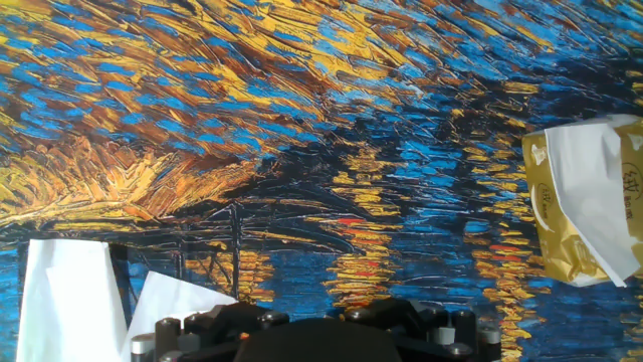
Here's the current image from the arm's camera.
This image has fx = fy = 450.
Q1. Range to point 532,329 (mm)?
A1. 427 mm

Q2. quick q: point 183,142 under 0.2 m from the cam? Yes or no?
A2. No

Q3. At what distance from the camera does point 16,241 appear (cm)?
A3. 41.6 cm

